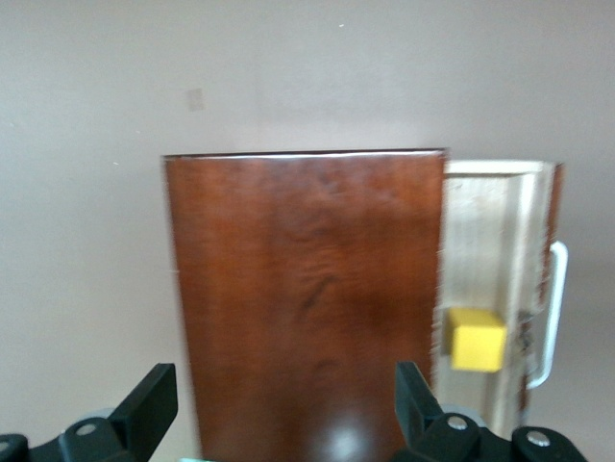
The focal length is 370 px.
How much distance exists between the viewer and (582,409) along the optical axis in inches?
21.90

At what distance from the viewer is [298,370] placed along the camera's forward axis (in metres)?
0.376

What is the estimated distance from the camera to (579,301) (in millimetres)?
522

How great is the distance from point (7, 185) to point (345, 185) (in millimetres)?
619

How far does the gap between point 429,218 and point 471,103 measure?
25.4cm

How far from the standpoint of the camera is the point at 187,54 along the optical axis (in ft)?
1.735

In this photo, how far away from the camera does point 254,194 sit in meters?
0.342

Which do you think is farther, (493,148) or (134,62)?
(134,62)

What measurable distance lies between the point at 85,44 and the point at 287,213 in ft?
1.508

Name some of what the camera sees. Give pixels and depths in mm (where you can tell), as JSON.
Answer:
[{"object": "tray", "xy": [490, 221]}, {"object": "box", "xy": [303, 290], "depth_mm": 355}, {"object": "block", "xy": [478, 339], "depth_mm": 398}]

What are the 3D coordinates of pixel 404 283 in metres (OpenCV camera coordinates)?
(0.085, 0.044, 0.338)

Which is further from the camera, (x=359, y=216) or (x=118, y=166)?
(x=118, y=166)

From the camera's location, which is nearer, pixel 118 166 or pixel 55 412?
pixel 118 166

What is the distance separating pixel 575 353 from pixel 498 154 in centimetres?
31.5

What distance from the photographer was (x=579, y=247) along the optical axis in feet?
1.657

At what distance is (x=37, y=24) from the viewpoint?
0.552 meters

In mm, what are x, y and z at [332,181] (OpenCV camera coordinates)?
(20, -47, 327)

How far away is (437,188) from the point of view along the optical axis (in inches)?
12.46
